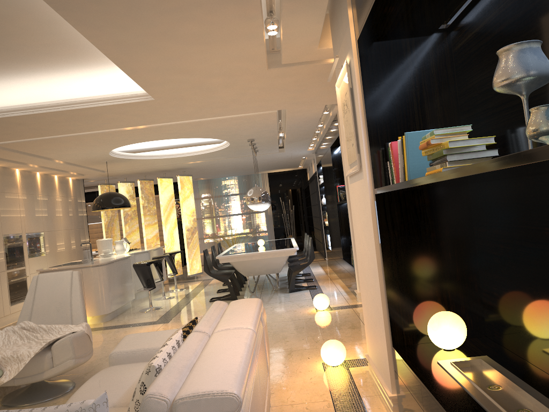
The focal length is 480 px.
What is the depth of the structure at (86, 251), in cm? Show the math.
Edge pixels: (85, 241), (87, 262)
Physical size ≈ 33.7 cm
Size in the image = √((87 - 85)² + (262 - 241)²) = 21 px
Distance = focal length × physical size / size in the image = 480 × 33.7 / 21 = 770.3 cm
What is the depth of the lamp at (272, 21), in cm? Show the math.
Edge pixels: (271, 10), (271, 31)
Physical size ≈ 14.7 cm
Size in the image = 31 - 10 = 21 px
Distance = focal length × physical size / size in the image = 480 × 14.7 / 21 = 336.0 cm
